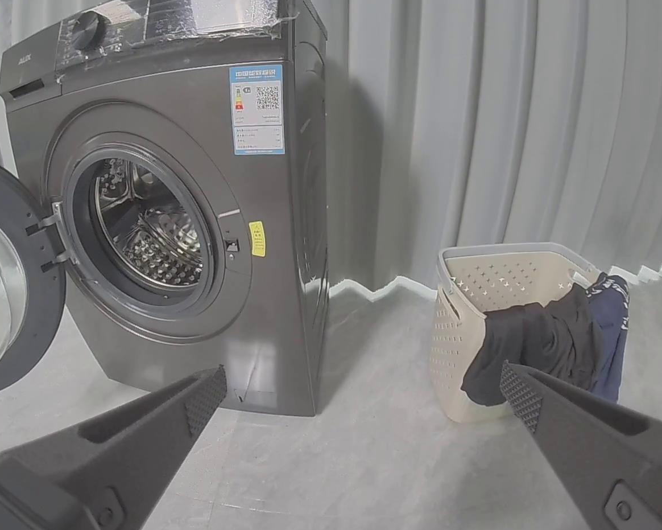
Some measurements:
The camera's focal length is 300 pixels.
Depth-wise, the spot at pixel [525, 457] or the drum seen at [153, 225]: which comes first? the spot at pixel [525, 457]
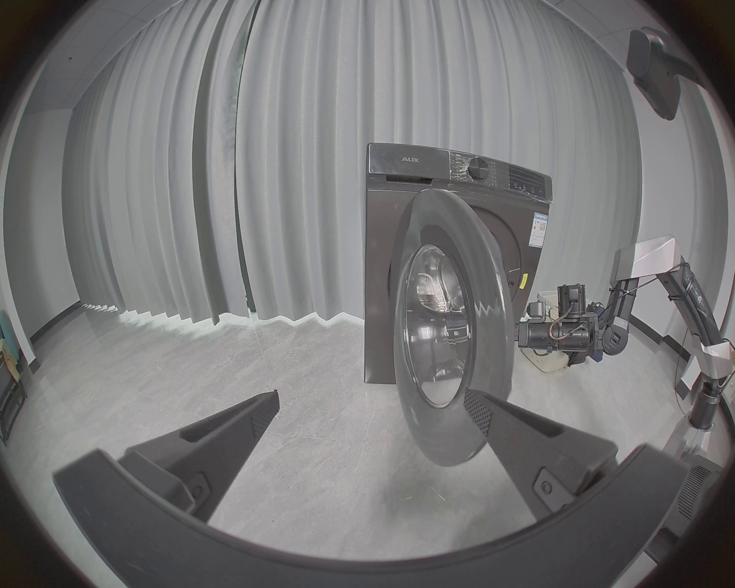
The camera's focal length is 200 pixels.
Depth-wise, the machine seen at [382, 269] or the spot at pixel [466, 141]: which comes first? the machine seen at [382, 269]
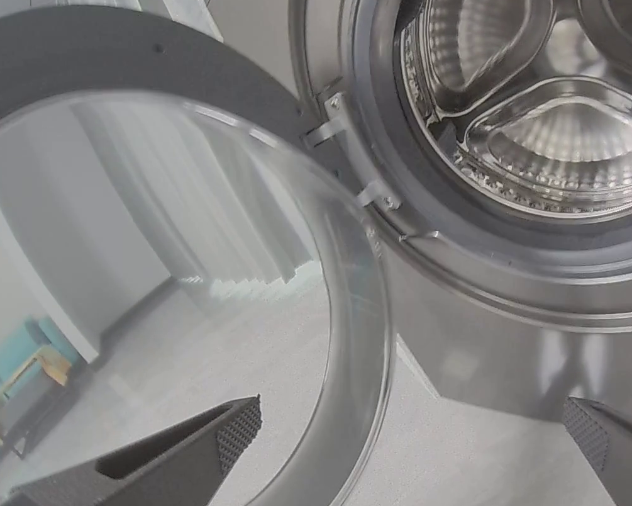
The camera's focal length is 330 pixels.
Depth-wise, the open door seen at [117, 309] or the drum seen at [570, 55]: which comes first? the drum
